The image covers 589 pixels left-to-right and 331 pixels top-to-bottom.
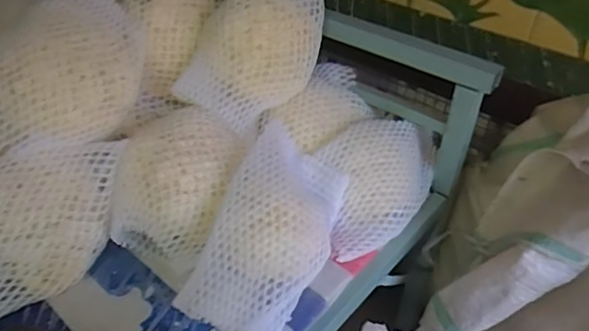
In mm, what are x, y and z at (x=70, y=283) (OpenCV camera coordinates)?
(-281, 148, 655)

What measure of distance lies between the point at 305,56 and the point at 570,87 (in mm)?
599

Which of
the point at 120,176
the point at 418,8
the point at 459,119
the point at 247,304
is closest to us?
the point at 247,304

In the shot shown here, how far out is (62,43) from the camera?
0.64m

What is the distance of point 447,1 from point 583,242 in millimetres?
672

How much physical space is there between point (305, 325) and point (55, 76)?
0.43 meters

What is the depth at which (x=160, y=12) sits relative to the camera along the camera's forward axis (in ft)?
2.44

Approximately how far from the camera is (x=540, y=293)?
678 mm

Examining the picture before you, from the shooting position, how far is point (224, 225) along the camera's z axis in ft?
2.06

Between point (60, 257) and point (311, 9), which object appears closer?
point (60, 257)

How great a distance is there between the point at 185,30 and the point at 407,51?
1.051 feet

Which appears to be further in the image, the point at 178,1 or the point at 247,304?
the point at 178,1

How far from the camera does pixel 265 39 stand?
716 millimetres

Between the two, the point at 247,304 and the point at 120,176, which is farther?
the point at 120,176

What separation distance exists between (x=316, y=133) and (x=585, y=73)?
0.59 metres

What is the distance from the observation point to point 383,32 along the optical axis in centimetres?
78.8

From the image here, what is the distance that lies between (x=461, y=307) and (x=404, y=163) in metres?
0.20

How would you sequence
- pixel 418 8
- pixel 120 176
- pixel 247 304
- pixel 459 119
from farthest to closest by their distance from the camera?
pixel 418 8 → pixel 459 119 → pixel 120 176 → pixel 247 304

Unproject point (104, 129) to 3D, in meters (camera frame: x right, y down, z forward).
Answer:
(-0.254, -0.049, 0.696)

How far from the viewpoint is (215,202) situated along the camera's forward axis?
66.8cm

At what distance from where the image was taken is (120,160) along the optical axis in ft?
2.21

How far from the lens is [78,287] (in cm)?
66.0

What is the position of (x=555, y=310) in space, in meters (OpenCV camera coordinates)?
(0.317, 0.177, 0.675)
